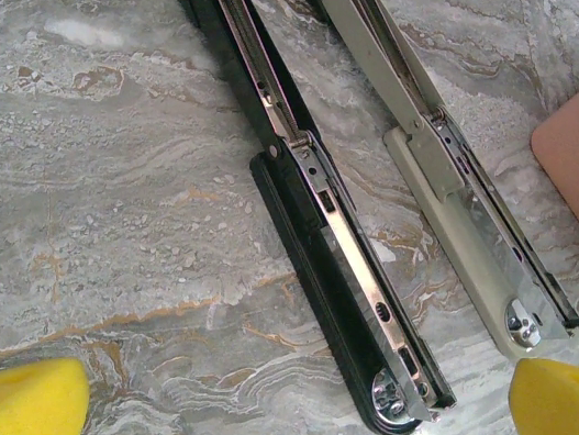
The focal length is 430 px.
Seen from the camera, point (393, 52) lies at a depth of 9.4 inches.
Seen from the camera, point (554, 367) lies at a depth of 3.2 inches.
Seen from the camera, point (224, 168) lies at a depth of 8.3 inches.
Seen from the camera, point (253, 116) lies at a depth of 8.1 inches.
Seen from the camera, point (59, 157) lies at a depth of 7.3 inches.
